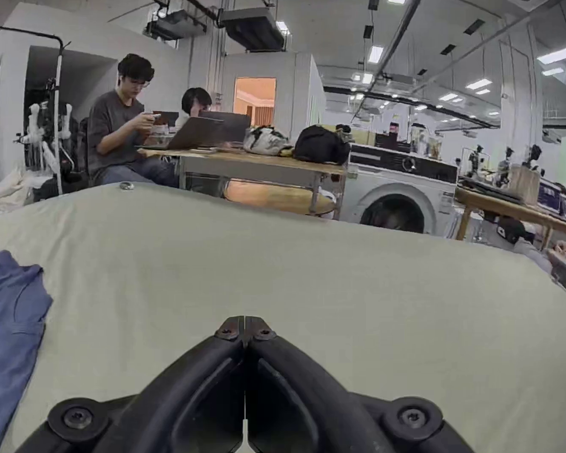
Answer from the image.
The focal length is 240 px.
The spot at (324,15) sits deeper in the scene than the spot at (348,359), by 5.03 m.
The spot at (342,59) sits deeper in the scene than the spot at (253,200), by 5.08 m.
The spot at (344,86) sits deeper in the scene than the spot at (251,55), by 1.85 m.
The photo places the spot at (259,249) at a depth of 0.56 m.
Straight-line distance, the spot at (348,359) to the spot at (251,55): 6.67 m.
